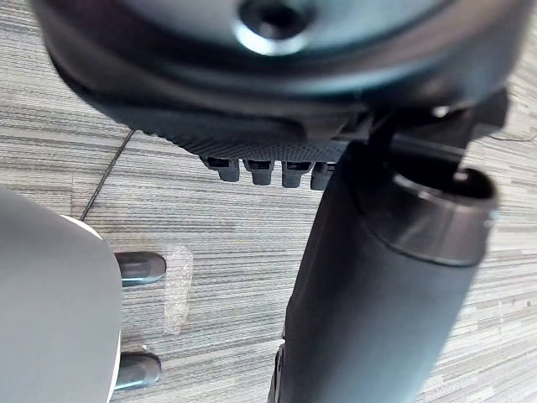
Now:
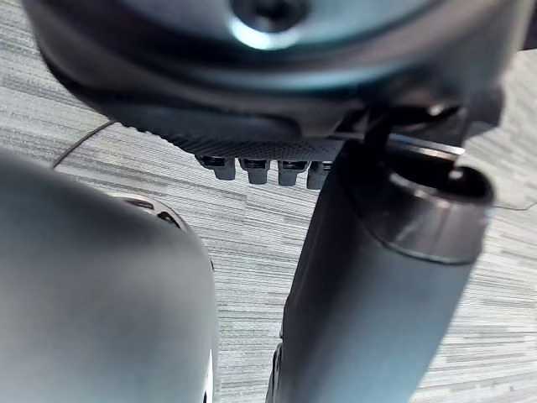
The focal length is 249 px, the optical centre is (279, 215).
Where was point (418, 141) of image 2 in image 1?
moved
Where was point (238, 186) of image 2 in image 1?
hidden
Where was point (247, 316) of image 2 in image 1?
hidden
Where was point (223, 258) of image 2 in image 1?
[287, 211]
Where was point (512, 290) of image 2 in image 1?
out of view
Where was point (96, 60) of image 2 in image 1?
on the gripper
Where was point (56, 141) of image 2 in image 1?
hidden
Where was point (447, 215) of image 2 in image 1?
moved
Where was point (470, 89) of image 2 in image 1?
on the gripper
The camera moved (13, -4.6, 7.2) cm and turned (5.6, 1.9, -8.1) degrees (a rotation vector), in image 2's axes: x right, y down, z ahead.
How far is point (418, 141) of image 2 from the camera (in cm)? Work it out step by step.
In image 1: it moved, so can't triangulate
Depth ≈ 4.8 cm
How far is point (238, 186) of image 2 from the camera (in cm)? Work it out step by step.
In image 1: hidden, so can't triangulate
Depth ≈ 63.6 cm
